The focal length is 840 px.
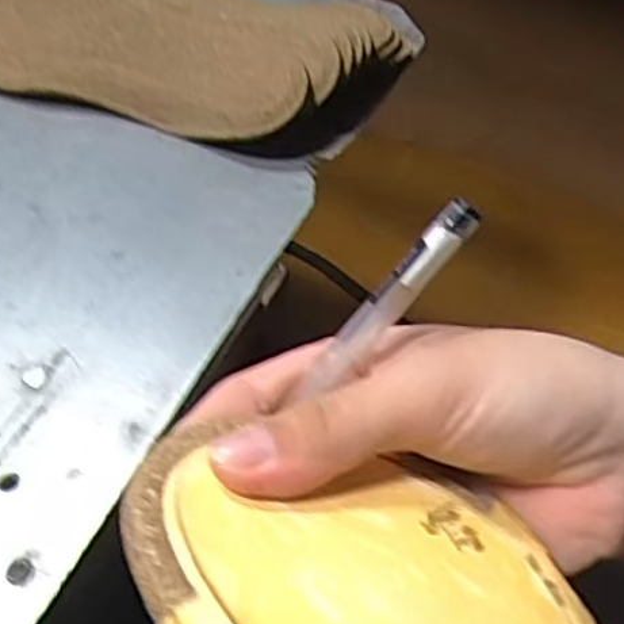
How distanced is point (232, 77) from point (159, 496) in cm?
33.4

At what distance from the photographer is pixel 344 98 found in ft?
1.64

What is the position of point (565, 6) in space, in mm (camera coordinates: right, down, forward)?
(312, -377, 1038)

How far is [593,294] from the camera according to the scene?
106.9 cm

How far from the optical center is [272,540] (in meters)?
0.19

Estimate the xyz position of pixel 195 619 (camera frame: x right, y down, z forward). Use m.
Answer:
(-0.025, 0.065, 0.178)

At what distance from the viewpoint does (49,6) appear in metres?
0.51

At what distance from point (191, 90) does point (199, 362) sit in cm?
17.8

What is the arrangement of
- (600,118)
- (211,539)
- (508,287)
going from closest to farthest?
(211,539) < (508,287) < (600,118)

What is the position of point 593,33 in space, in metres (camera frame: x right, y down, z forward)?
(0.362, -0.359, 1.084)

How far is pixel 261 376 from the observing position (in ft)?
0.78

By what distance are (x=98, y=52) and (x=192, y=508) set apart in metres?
0.38

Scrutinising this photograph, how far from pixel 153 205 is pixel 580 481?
1.035 feet

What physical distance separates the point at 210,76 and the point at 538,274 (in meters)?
0.67

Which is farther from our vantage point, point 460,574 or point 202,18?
point 202,18

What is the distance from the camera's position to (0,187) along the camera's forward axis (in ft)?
1.54

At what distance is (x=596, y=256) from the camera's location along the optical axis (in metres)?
1.06

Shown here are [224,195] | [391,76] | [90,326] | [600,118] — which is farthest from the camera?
[600,118]

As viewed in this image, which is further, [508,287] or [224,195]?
[508,287]

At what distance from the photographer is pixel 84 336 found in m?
0.41

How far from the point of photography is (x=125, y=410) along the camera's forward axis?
38.1cm

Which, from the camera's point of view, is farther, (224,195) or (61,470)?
(224,195)

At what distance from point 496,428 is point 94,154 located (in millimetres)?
351
